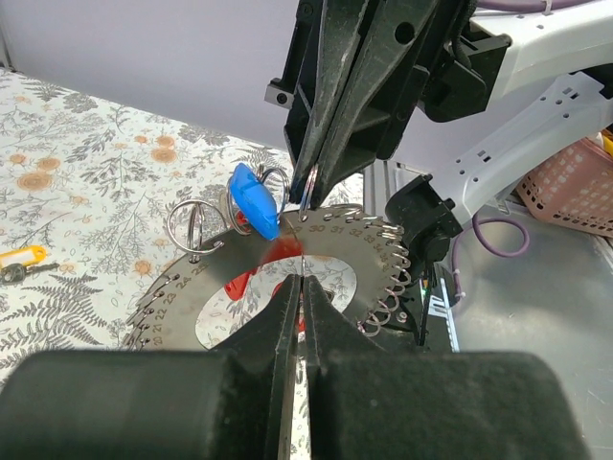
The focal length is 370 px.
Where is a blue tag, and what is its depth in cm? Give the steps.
Position in the image: (254, 198)
Edge pixels: (242, 211), (270, 192)
Apparent span = √((270 − 242)² + (211 − 192)²) = 34 px
True span ≈ 1.2 cm
Depth = focal length × true span ÷ apparent span = 370 × 1.2 ÷ 34 = 13.1 cm
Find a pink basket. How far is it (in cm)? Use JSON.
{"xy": [567, 192], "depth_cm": 70.5}
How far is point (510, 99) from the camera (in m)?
0.68
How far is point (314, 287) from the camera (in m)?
0.13
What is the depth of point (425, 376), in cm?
3.3
